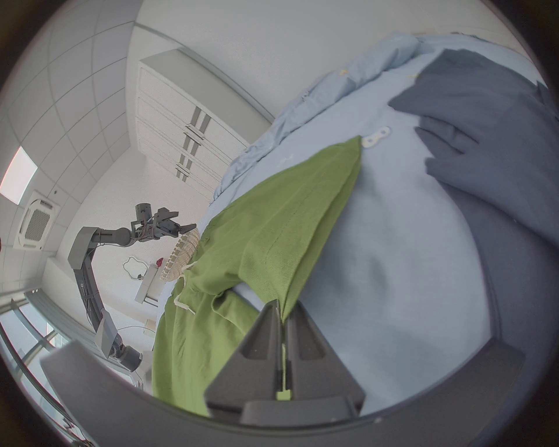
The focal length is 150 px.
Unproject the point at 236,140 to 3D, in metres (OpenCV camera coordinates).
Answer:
(-0.388, -0.768, 1.261)

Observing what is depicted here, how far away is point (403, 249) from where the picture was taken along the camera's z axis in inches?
2.96

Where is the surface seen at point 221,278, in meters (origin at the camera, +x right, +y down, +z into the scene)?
(-0.064, 0.061, 0.158)

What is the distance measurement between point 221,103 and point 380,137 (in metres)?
1.552

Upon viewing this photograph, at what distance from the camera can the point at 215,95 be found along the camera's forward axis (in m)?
1.085

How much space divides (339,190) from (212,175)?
6.575ft

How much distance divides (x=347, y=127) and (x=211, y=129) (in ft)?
4.715

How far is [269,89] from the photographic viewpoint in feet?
3.853

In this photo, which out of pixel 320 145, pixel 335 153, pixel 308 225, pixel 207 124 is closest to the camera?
pixel 308 225

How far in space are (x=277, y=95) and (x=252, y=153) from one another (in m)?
1.061

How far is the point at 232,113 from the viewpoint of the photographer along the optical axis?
118.4cm

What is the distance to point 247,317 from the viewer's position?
0.406 feet

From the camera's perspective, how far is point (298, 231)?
0.108 m

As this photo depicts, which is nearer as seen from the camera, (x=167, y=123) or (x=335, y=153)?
(x=335, y=153)

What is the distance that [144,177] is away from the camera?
1.900 meters

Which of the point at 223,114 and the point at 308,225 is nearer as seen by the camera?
the point at 308,225

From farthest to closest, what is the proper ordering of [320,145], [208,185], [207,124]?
[208,185] > [207,124] > [320,145]

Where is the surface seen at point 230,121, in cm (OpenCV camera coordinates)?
(-43.6, -92.1, 115.5)

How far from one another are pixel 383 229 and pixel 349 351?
0.080 meters

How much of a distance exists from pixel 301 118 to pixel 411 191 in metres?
0.500

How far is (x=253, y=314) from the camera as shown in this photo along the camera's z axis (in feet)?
0.417

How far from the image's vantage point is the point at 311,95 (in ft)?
1.401

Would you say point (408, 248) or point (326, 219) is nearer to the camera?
point (408, 248)
